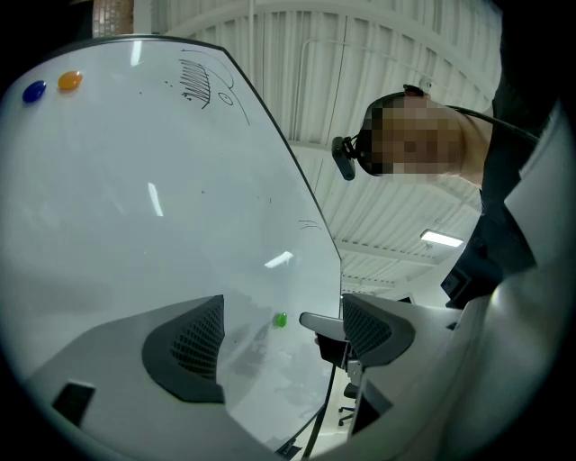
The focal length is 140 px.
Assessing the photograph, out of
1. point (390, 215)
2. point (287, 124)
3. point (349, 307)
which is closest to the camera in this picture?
point (349, 307)

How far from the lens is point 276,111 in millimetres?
1167

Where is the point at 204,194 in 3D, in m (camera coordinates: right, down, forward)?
(-0.102, -0.043, 0.150)

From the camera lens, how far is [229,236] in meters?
0.175

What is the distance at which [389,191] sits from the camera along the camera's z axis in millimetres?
1605

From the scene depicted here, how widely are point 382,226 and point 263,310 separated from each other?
258.8 cm

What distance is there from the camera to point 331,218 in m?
2.271

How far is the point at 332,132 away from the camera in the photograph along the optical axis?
1264 mm

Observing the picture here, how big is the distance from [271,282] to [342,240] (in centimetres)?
272.0

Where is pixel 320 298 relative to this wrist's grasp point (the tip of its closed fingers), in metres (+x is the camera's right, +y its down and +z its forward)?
(0.111, 0.194, 0.342)

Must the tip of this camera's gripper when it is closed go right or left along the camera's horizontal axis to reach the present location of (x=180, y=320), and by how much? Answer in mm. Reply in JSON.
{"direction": "left", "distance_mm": 54}

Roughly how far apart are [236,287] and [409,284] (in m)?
5.074

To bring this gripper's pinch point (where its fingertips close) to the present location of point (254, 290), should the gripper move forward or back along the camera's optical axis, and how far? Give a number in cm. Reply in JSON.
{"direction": "forward", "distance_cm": 8.4}

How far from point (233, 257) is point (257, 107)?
1.270 feet

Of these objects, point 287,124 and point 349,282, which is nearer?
point 287,124

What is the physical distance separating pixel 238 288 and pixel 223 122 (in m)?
0.269

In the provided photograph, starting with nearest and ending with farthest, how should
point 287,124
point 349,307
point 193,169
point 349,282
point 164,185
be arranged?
point 349,307
point 164,185
point 193,169
point 287,124
point 349,282

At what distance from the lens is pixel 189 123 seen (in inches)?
5.16

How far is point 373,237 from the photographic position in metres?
2.392

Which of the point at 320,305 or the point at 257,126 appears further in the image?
the point at 320,305

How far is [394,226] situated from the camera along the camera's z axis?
80.54 inches

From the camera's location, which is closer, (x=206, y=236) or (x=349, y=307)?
(x=349, y=307)

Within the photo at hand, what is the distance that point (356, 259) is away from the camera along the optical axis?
3.002 metres

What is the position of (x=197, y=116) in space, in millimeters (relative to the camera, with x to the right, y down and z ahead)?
(-131, -165, 141)

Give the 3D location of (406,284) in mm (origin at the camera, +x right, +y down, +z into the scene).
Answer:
(3689, 1689, 3269)

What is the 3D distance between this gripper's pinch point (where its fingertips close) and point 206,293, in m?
0.102

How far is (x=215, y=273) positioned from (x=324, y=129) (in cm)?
166.8
